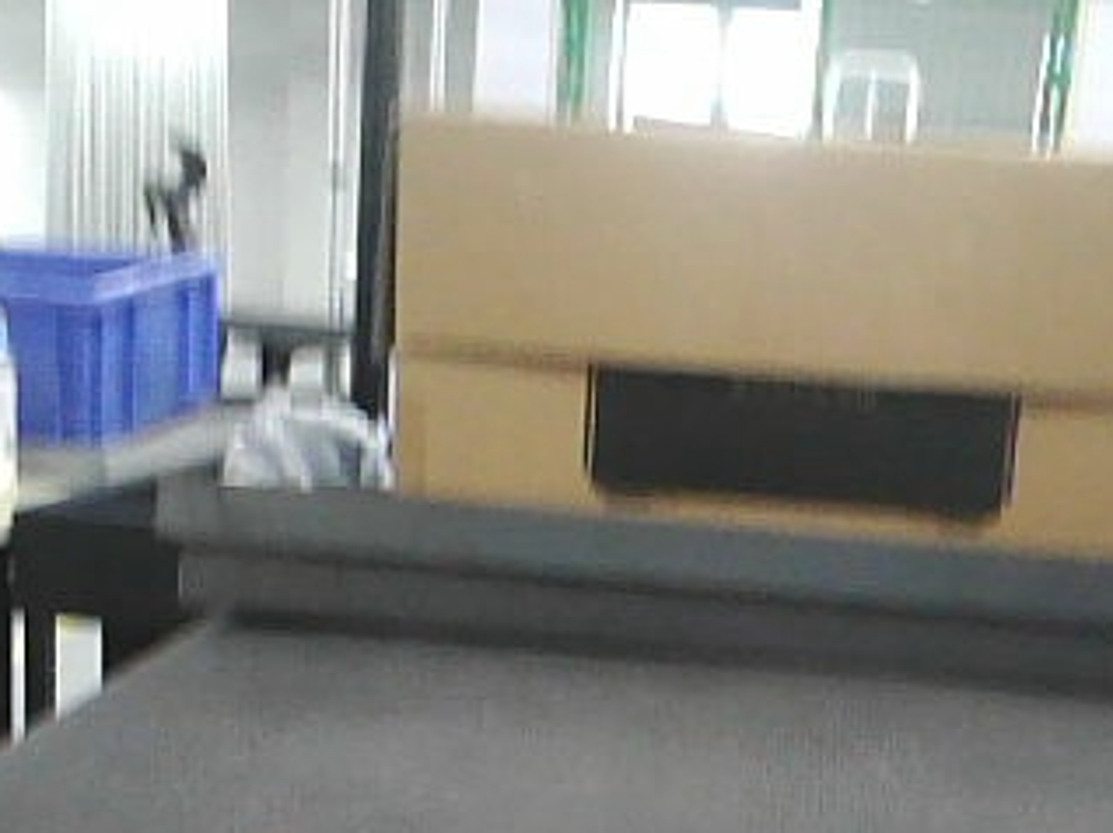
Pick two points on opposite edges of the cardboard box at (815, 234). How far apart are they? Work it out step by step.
Physical size: about 12.8 cm
Edges: (806, 376), (821, 146)
Apparent size = sqrt((821 - 806)^2 + (376 - 146)^2) = 230 px
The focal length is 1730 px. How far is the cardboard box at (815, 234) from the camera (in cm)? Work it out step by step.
Depth = focal length * physical size / apparent size = 1730 * 12.8 / 230 = 96.3 cm
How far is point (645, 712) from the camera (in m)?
0.86
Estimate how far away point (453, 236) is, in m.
0.95
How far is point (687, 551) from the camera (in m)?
0.95
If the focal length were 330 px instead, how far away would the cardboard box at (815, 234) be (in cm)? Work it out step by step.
Depth = focal length * physical size / apparent size = 330 * 12.8 / 230 = 18.4 cm
